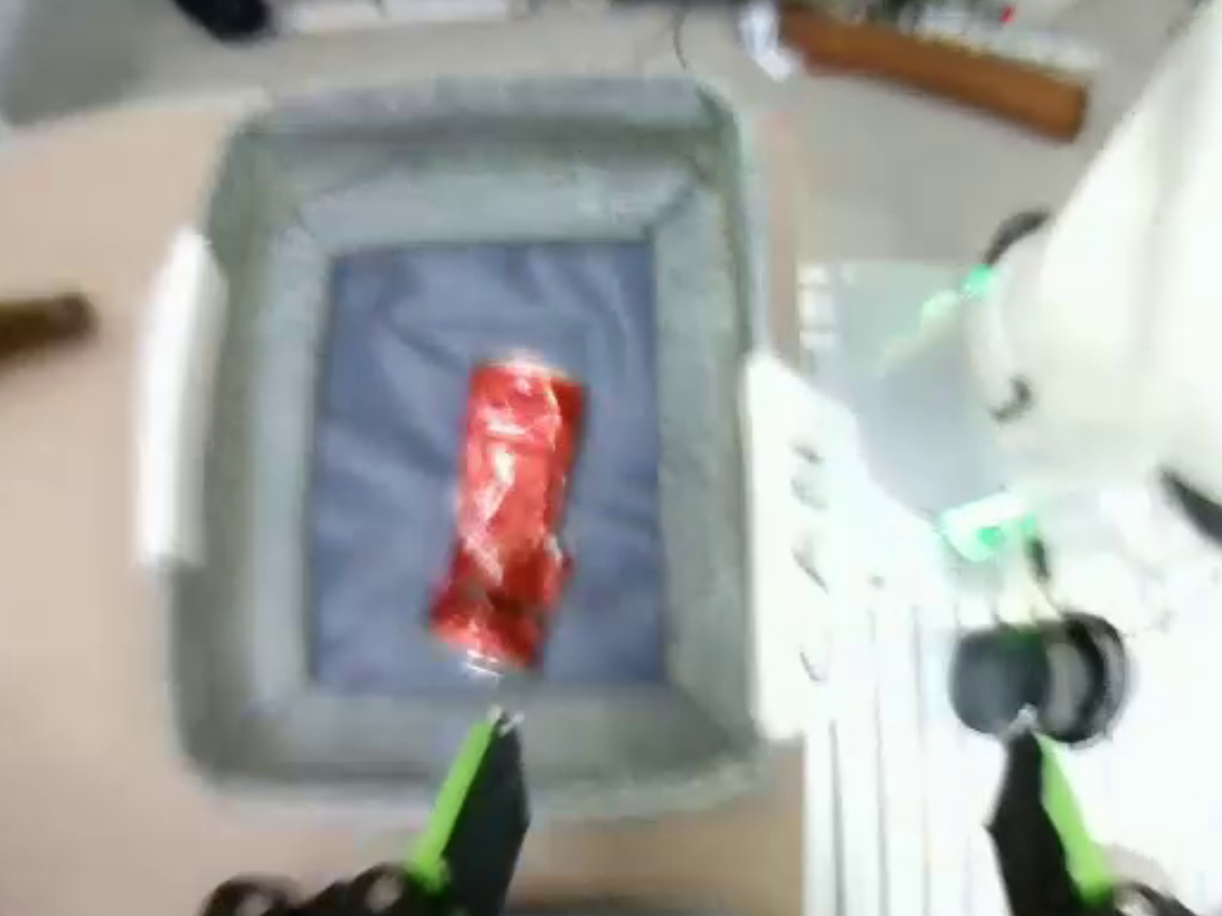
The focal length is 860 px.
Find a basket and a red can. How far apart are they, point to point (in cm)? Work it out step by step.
Basket: pixel (471, 126), depth ≈ 33.0 cm
Red can: pixel (508, 513), depth ≈ 33.6 cm
Offset across the image ≈ 16.8 cm
Depth offset = 33.6 − 33.0 = 0.6 cm
Distance = √(offset across the image² + depth offset²) = √(16.8² + 0.6²) = 16.8 cm
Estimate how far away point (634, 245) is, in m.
0.401
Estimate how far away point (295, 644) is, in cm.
35.7
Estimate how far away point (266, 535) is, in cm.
35.4
